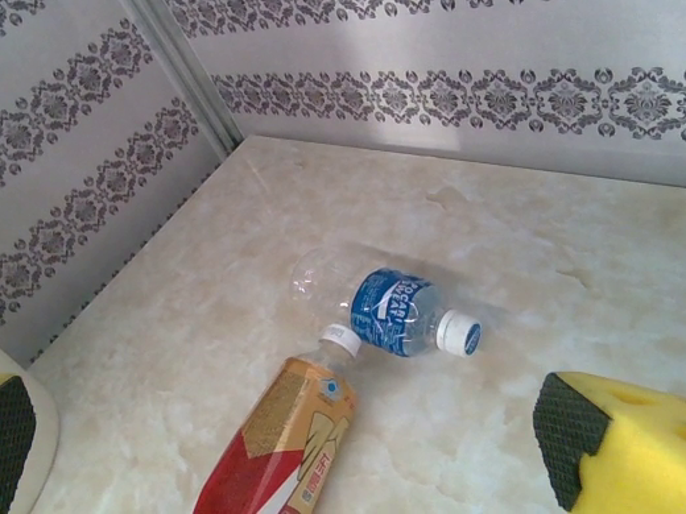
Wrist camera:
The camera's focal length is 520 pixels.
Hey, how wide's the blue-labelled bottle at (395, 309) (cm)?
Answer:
6.1
